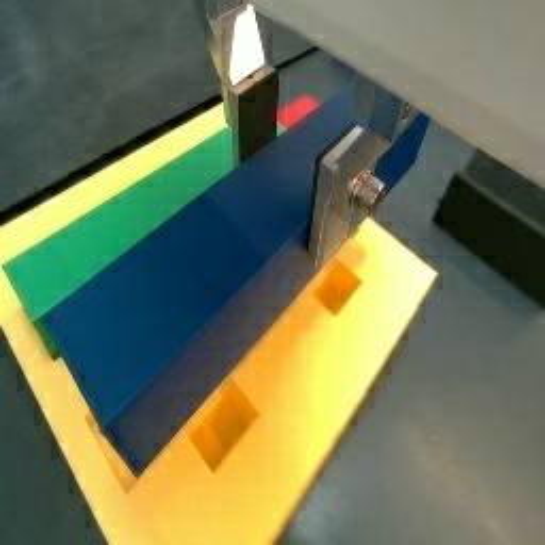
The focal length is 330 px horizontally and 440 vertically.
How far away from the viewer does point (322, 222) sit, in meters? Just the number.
0.116
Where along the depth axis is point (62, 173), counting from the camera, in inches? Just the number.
12.6
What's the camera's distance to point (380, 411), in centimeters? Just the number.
24.3
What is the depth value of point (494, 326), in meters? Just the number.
0.291
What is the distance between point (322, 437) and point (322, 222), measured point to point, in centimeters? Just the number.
9.8
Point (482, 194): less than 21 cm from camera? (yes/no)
No.
